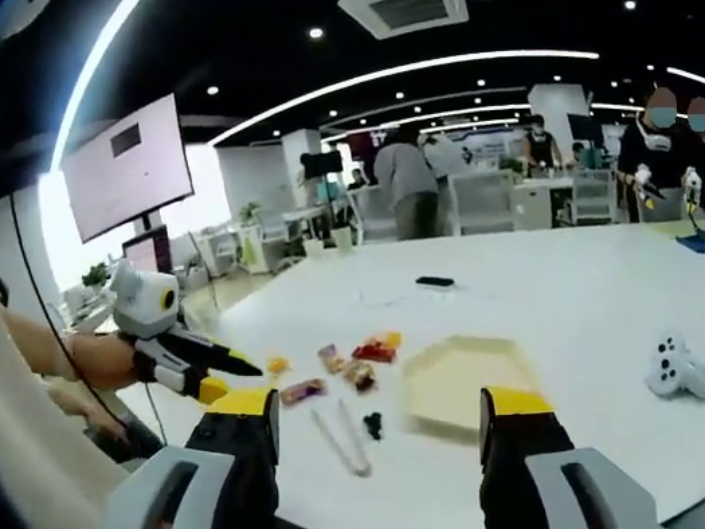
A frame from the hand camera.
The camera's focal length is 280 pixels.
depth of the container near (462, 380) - 39.1 centimetres
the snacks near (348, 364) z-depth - 49.0 centimetres
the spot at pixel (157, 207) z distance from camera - 76.3 centimetres
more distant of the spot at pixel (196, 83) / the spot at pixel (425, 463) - The spot at pixel (196, 83)
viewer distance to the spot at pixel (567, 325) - 42.6 centimetres
